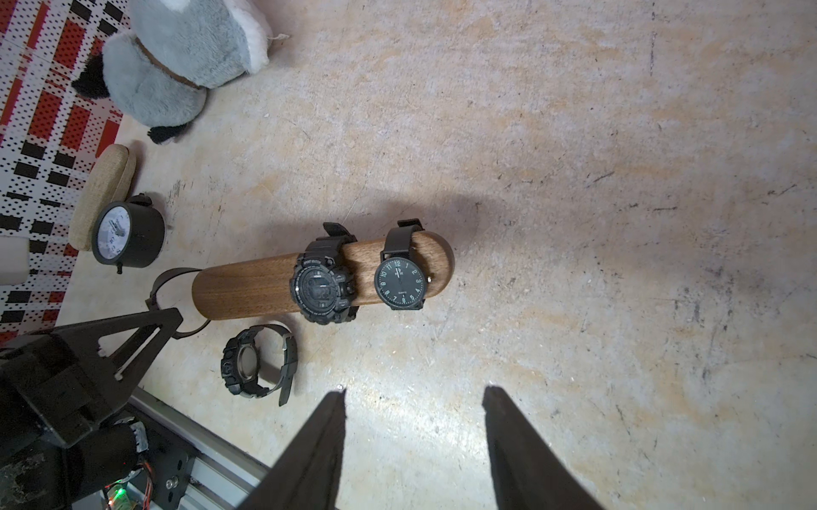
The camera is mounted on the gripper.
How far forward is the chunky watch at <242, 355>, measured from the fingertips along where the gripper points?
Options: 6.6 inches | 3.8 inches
6.6 inches
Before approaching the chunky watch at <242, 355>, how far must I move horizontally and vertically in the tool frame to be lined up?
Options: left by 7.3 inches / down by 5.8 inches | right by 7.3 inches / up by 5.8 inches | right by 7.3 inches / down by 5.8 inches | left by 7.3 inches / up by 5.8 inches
left by 7.3 inches / down by 5.8 inches
